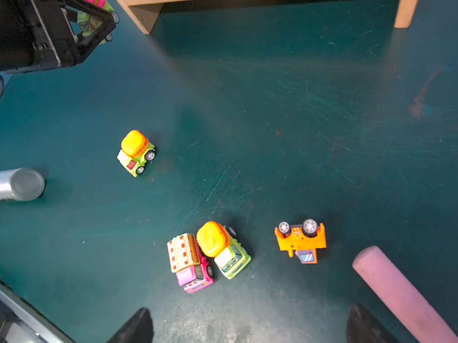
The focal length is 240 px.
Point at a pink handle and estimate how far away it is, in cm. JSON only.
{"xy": [395, 290], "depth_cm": 17.4}
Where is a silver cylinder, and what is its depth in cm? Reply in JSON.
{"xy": [12, 185], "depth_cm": 34.5}
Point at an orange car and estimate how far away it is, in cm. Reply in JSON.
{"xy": [303, 238], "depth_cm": 20.4}
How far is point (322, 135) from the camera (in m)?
0.255
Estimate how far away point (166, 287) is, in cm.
26.4
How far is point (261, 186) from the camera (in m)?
0.262
